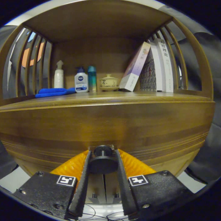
Is the folded blue cloth seen at (x=54, y=91) farther from the camera than the lidded ceramic cup seen at (x=108, y=81), or is it the other way around?
lidded ceramic cup
Find the depth of the white lotion bottle seen at (x=81, y=80). Use millimeters. Number only.
403
Roughly how far is the white lotion bottle seen at (x=81, y=80) from the lidded ceramic cup seen at (x=108, y=81) in the actual scene? Use millimeters. Number only.
121
Which is nearer in depth, the round black knob seen at (x=103, y=159) or the spot at pixel (x=64, y=65)?
round black knob seen at (x=103, y=159)
Could you estimate how far the white spray bottle seen at (x=58, y=75) is from the camera? Use millimeters. Number only.
383
In the actual world, the folded blue cloth seen at (x=54, y=91) is how far from the spot at pixel (x=58, y=81)? Use millimeters. Number only.
107
what is distance of the spot at pixel (x=89, y=63) to the camera
Use millimeters. Number only.
426
How far off is the spot at pixel (x=79, y=70) from whoever took this picture? Use millimeters. Number only.
396
